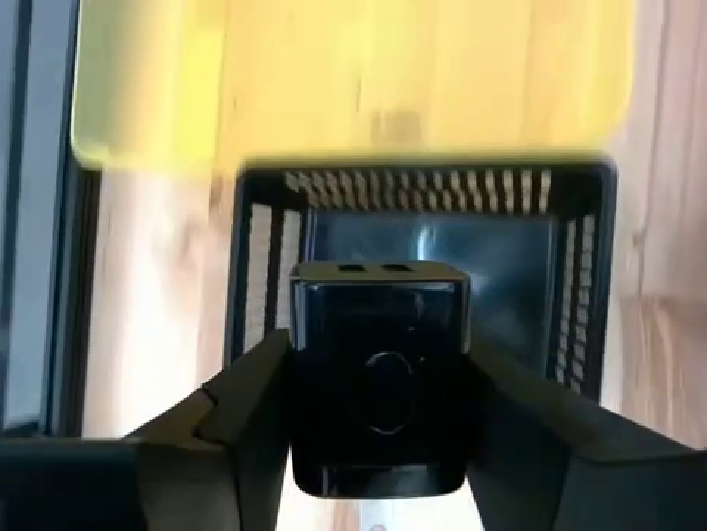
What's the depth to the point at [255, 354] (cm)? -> 8.9 cm
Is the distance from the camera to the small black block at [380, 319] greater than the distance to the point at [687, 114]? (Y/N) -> N
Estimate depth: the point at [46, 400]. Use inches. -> 12.3 in
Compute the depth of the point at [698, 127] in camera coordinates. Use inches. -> 8.1 in
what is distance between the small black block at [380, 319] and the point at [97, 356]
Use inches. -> 11.9 in
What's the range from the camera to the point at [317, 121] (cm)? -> 26.7 cm
